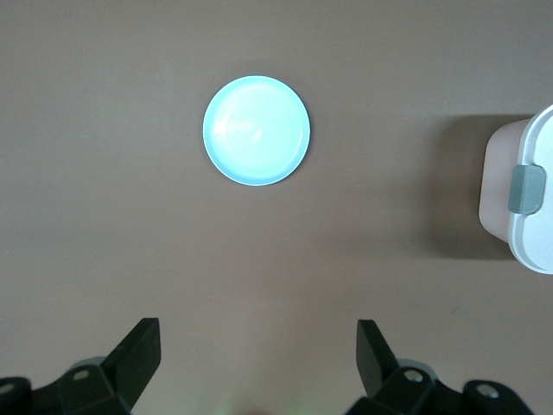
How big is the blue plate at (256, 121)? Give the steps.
Real span ≈ 18.5 cm
Edges: (256, 76), (256, 185)
Span in the image = 185 - 76 = 109 px
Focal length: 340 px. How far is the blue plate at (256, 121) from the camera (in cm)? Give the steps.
Depth = focal length × real span / span in the image = 340 × 18.5 / 109 = 57.7 cm
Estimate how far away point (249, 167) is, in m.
0.60
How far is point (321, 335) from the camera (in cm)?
66.1
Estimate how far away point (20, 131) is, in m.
0.61
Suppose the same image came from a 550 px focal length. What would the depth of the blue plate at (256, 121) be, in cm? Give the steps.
Depth = focal length × real span / span in the image = 550 × 18.5 / 109 = 93.3 cm
